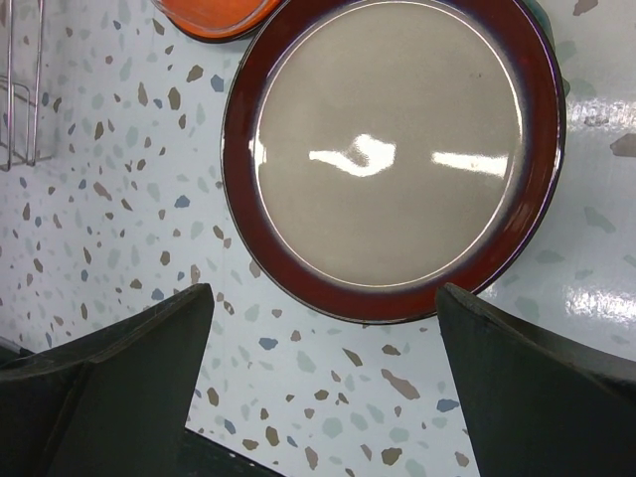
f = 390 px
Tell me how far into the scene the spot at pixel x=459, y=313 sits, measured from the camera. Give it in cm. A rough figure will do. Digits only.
12
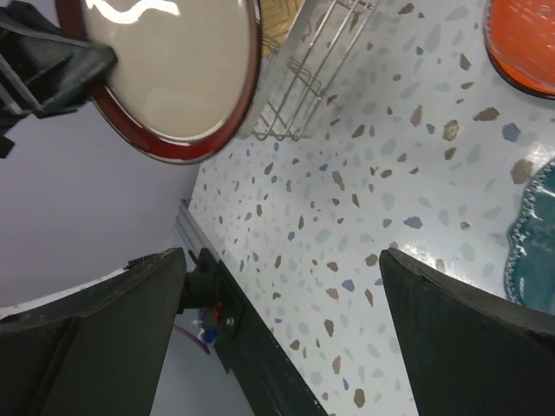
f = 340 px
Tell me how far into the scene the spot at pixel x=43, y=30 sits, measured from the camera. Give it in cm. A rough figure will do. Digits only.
30
